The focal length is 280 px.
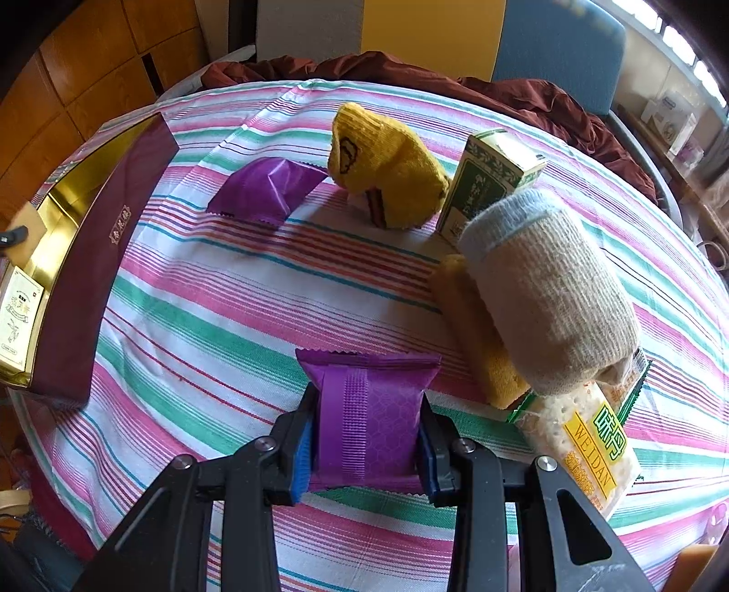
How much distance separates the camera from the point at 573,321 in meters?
0.067

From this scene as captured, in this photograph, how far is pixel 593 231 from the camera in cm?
17.2

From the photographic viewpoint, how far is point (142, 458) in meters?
0.103

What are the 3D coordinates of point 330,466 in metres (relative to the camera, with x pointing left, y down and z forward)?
(0.011, 0.050, 0.085)

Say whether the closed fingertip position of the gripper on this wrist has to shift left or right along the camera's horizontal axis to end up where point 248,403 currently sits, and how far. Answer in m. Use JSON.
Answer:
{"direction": "left", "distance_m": 0.054}

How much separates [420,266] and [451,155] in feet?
0.397

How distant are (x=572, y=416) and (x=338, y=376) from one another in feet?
0.367

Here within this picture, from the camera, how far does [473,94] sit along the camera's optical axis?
0.814 ft

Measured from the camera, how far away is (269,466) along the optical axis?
0.071 meters

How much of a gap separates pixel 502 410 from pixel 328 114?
28.3cm

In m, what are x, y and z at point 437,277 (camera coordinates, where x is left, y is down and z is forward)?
(-0.035, -0.019, 0.125)

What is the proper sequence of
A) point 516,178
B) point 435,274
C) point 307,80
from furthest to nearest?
1. point 307,80
2. point 435,274
3. point 516,178

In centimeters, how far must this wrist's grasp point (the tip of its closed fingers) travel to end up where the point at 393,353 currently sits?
2.5

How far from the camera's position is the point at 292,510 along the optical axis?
0.101 m

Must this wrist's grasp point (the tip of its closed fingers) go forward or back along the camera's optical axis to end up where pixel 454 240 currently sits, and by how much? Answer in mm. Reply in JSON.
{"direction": "forward", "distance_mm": 21}

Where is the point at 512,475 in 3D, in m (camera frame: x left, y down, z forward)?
(-0.046, 0.048, 0.067)

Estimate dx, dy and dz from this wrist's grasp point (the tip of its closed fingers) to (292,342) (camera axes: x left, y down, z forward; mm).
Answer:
(35, -25, 3)

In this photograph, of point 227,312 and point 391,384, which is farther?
point 227,312

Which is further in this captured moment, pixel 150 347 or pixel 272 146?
pixel 272 146

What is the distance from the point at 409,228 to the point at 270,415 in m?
0.127

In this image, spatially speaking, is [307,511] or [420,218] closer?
[307,511]

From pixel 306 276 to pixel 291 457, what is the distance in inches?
3.83

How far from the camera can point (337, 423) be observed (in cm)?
9.0

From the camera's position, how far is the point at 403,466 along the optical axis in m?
0.087

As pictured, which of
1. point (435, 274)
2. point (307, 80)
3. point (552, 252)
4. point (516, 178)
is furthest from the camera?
point (307, 80)

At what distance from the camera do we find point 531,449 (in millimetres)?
111

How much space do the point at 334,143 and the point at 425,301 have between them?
96 mm
